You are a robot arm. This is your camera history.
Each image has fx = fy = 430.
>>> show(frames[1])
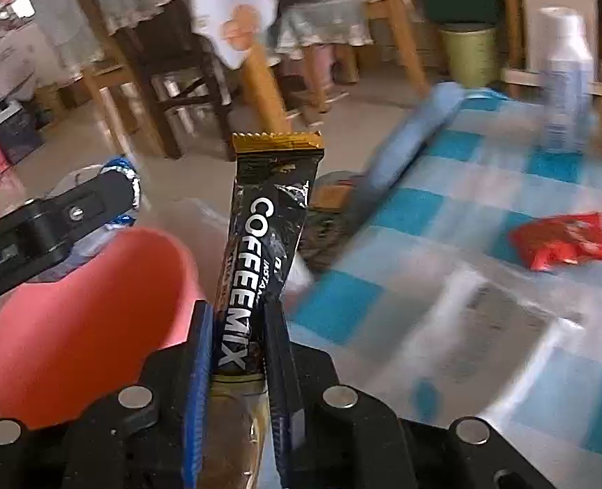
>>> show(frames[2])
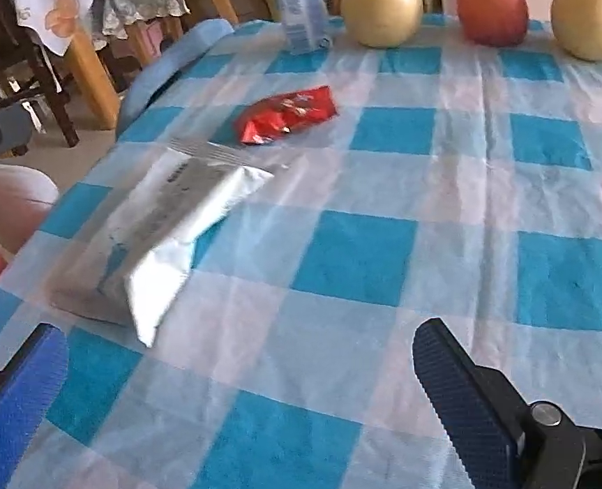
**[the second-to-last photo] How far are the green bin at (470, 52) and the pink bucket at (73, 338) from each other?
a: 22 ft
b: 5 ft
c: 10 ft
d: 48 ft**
b

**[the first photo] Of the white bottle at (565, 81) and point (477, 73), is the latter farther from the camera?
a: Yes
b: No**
a

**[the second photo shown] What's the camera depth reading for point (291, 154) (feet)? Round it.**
1 ft

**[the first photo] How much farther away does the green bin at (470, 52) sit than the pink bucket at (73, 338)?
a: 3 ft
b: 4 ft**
a

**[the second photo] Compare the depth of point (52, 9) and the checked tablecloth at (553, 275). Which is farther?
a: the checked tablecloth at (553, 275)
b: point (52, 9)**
b

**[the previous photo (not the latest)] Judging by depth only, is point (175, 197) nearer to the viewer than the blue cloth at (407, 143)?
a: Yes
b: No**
b

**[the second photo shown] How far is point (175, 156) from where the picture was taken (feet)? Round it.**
1 ft

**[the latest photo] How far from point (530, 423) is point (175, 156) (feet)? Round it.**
1 ft

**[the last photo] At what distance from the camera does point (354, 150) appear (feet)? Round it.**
1 ft

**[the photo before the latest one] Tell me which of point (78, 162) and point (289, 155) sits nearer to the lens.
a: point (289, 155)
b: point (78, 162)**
a

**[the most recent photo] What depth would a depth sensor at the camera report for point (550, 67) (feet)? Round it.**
1 ft

